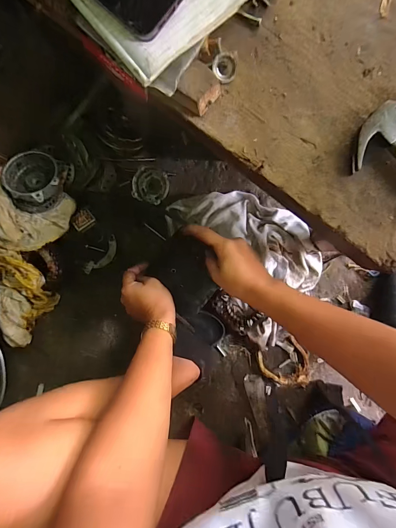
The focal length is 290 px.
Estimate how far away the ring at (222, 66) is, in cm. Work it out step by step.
Edge pixels: (224, 51), (224, 84)
Actual size: about 3.9 cm
Size in the image = 84 - 51 = 33 px
Distance = focal length * actual size / size in the image = 290 * 3.9 / 33 = 34.3 cm
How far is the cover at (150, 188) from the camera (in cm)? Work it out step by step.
Edge pixels: (150, 166), (150, 204)
Actual size: about 9.0 cm
Size in the image = 204 - 166 = 38 px
Distance = focal length * actual size / size in the image = 290 * 9.0 / 38 = 68.7 cm
